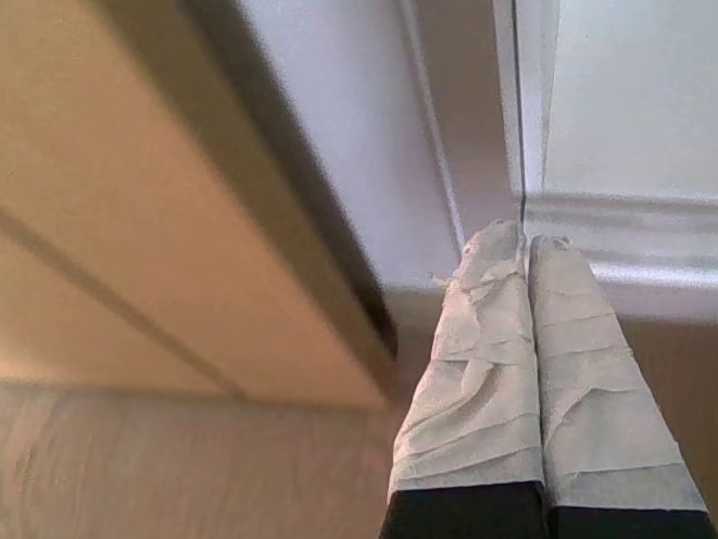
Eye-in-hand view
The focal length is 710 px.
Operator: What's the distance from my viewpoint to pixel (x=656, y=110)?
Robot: Depth: 72.6 cm.
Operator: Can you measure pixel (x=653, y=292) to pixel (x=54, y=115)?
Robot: It's about 55.2 cm.
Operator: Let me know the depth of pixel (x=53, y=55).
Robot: That's 28.5 cm.
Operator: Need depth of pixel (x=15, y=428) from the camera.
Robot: I'd estimate 79.4 cm.
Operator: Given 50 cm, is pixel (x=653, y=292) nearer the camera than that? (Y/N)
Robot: N
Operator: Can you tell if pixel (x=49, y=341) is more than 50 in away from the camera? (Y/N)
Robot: N
